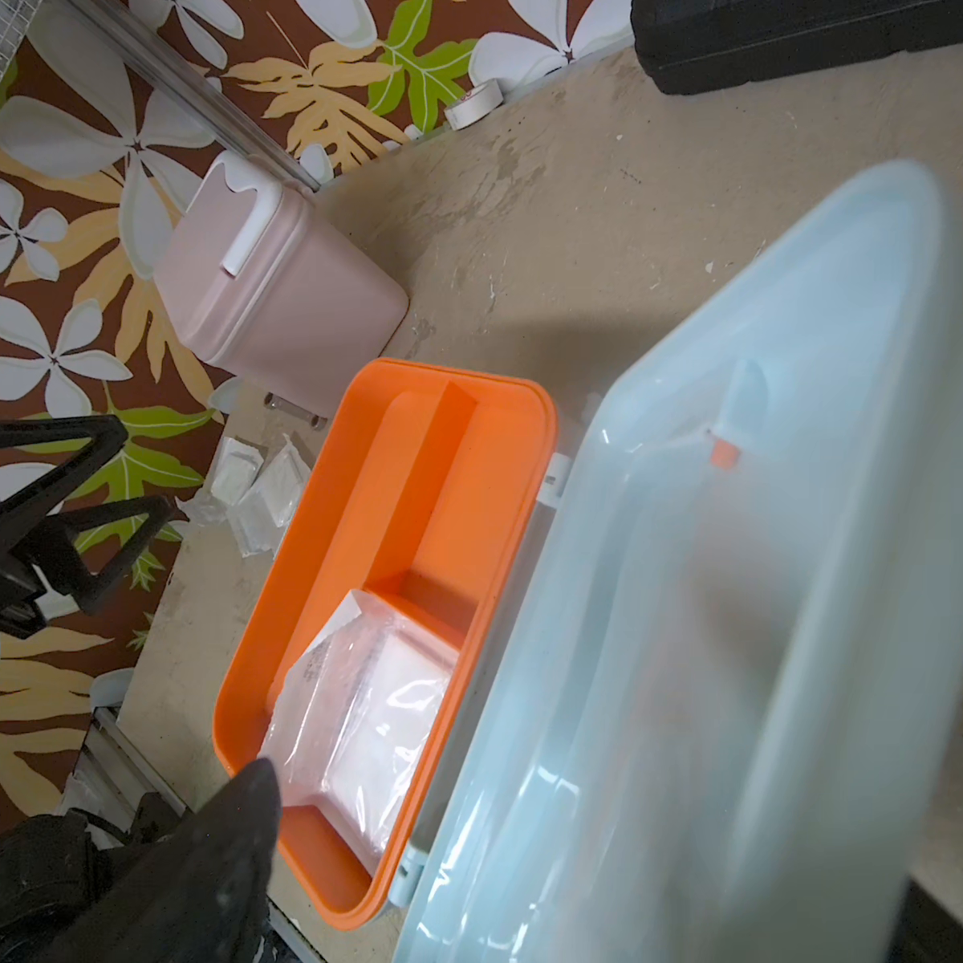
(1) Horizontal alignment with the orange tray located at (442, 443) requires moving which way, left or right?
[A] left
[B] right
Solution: [A]
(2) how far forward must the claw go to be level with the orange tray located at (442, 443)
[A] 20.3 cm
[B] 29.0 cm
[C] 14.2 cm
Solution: [A]
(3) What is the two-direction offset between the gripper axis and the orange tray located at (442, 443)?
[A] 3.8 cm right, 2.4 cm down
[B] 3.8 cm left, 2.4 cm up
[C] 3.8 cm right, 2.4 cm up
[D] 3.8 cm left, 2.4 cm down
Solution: [D]
